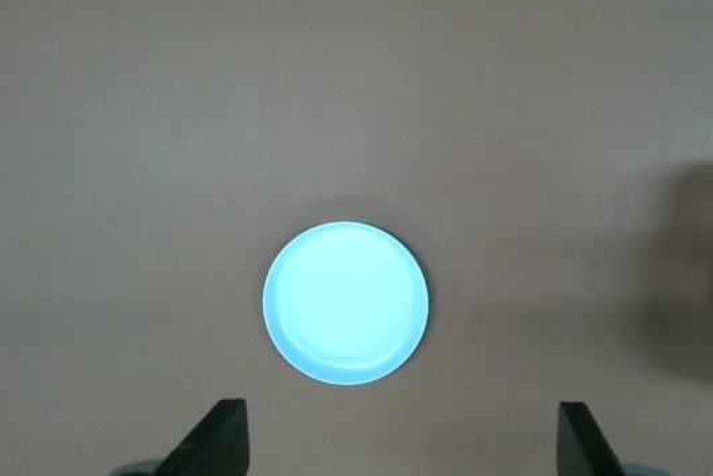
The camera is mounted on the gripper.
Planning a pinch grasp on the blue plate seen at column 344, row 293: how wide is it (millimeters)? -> 186
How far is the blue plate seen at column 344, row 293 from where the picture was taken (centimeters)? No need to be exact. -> 60
